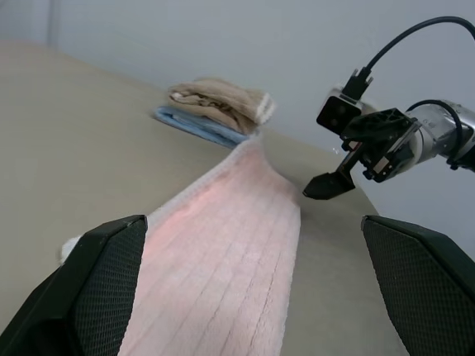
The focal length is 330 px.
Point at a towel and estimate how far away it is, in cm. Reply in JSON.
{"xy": [241, 109], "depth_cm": 45.8}
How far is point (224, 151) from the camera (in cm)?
47.0
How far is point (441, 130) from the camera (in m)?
0.338
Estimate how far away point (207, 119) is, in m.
0.483
